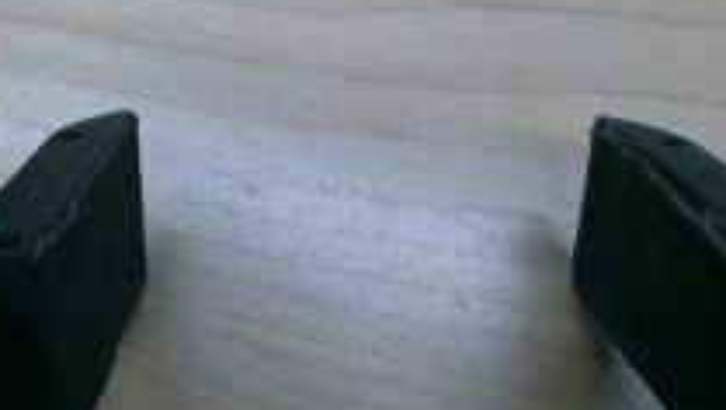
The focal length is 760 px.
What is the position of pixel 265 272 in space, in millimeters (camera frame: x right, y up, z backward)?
(-14, -9, -106)

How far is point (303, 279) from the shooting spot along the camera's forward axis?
0.106m

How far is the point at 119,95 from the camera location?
11.6 cm

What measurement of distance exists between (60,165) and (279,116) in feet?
0.152

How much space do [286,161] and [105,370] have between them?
0.045 m

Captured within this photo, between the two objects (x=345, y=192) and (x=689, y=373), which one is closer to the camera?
(x=689, y=373)

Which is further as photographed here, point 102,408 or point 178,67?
point 178,67

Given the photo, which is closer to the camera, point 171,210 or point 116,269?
point 116,269

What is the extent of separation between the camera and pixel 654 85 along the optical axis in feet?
0.409

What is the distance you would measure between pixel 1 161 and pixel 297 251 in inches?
1.84

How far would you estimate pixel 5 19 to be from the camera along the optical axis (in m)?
0.120

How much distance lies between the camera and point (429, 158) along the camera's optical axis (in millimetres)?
116

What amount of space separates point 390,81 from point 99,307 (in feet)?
0.205

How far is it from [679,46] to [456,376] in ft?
0.225

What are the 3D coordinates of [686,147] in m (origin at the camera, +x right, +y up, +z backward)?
(0.036, 0.007, -0.087)

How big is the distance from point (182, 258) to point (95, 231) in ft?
0.104

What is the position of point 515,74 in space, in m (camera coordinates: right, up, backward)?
(0.024, 0.021, -0.123)

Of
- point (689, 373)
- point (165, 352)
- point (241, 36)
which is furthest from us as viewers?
point (241, 36)

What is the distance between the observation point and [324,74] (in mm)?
120

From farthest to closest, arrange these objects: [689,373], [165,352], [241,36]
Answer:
[241,36] → [165,352] → [689,373]

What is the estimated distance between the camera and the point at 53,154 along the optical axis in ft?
0.254

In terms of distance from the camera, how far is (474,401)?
0.101m

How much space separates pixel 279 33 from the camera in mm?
123
